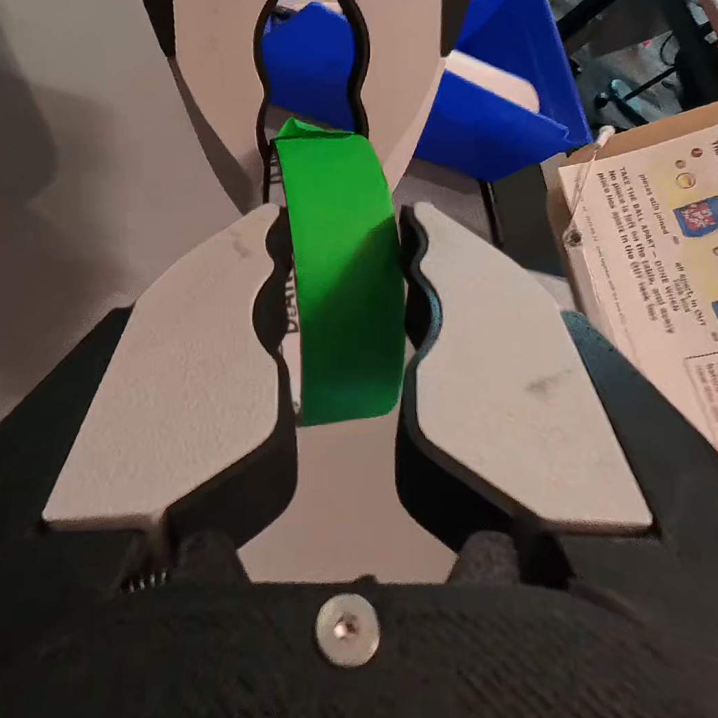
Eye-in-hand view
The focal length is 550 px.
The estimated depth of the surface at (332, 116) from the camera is 39.3 cm.
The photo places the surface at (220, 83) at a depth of 13.5 cm.
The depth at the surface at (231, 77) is 13.5 cm.
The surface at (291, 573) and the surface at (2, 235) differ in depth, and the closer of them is the surface at (2, 235).
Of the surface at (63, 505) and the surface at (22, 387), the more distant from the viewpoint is the surface at (22, 387).
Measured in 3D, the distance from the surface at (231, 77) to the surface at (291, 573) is 25.3 cm.
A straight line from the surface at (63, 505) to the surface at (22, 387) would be 21.8 cm long.
